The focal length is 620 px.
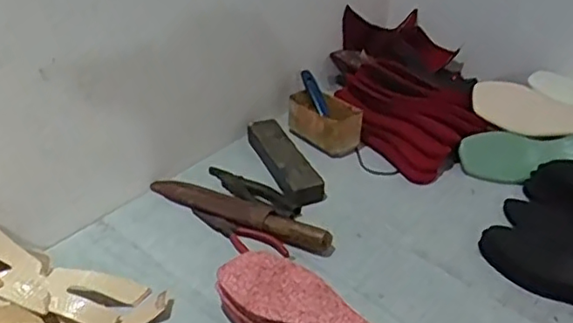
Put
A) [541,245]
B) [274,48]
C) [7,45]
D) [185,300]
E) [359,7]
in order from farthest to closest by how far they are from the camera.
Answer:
[359,7]
[274,48]
[541,245]
[185,300]
[7,45]

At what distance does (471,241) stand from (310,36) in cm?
49.6

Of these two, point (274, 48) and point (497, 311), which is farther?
point (274, 48)

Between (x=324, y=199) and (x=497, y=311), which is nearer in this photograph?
(x=497, y=311)

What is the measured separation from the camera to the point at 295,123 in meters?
1.053

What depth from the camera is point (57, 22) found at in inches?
27.49

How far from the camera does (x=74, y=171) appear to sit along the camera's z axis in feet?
2.716

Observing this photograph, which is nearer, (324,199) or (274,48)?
(324,199)

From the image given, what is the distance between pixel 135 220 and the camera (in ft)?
2.886

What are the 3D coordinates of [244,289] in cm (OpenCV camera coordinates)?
(-4.7, 14.3, 69.2)

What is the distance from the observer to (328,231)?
32.09 inches

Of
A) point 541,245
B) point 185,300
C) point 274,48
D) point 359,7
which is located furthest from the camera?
point 359,7

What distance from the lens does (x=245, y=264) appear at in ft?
2.371

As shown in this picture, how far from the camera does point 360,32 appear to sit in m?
1.132

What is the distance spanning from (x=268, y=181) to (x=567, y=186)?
425mm

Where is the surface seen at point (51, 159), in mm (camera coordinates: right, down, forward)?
(-297, -3, 785)

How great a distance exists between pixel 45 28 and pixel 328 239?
42.4 cm

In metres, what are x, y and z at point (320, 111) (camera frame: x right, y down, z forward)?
(0.057, -0.084, 1.036)

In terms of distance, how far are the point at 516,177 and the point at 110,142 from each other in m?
0.617

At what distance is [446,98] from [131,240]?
0.546 m

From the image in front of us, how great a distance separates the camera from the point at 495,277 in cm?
81.5

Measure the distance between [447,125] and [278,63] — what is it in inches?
13.57

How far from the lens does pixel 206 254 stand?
0.815 meters
